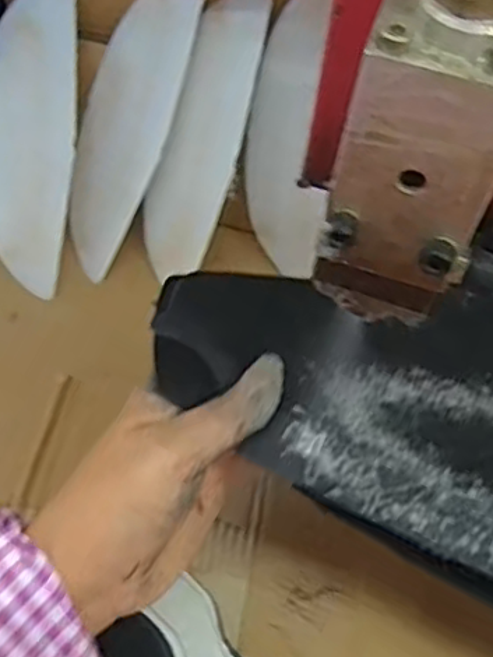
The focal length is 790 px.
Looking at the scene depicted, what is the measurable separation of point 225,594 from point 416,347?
0.202 m

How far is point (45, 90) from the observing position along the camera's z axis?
0.530m

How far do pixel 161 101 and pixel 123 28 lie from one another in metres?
0.057

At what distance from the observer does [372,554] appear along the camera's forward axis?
47.6 cm

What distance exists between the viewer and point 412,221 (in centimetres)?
18.4

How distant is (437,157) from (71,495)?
0.672 feet

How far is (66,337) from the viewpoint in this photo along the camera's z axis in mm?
555

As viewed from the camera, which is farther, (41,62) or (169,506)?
(41,62)

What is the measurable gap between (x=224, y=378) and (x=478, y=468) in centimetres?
10.8

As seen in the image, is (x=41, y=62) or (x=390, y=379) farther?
(x=41, y=62)

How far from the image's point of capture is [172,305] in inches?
13.66

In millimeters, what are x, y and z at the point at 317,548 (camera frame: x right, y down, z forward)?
(42, 130, 479)

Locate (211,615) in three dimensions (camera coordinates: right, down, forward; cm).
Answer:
(-1.8, 14.4, 40.6)

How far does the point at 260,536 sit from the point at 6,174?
0.307 metres

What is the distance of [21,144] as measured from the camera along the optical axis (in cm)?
54.7

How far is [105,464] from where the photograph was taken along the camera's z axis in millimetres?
305

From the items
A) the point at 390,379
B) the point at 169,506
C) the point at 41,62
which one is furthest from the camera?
the point at 41,62

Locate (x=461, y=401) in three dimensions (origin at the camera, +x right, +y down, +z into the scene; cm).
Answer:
(8.9, 3.0, 33.4)

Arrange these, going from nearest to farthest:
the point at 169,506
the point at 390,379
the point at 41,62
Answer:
the point at 169,506, the point at 390,379, the point at 41,62

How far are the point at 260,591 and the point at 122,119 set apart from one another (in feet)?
1.073

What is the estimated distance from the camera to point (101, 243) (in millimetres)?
575

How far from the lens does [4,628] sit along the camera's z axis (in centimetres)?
28.5
